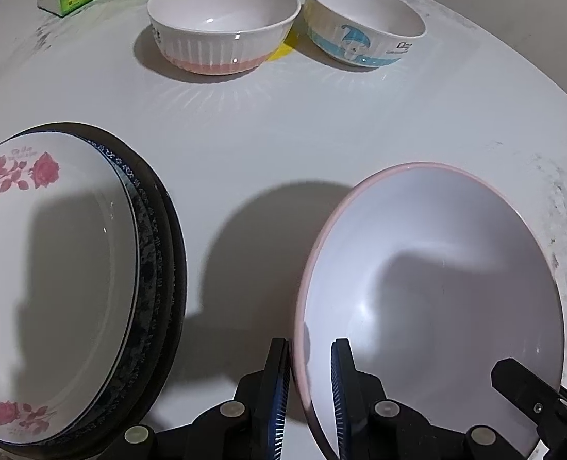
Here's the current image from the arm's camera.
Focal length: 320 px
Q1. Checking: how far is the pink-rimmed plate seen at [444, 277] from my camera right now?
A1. about 16.9 cm

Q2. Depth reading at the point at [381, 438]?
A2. about 6.3 cm

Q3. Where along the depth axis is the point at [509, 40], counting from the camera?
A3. about 85.7 cm

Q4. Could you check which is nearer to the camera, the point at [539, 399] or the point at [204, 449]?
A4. the point at [204, 449]

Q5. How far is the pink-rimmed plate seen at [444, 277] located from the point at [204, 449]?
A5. about 16.1 cm

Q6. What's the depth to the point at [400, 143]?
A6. about 24.6 cm

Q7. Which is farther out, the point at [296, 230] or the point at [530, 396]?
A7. the point at [296, 230]

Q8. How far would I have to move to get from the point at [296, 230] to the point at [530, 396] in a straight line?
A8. about 16.4 cm

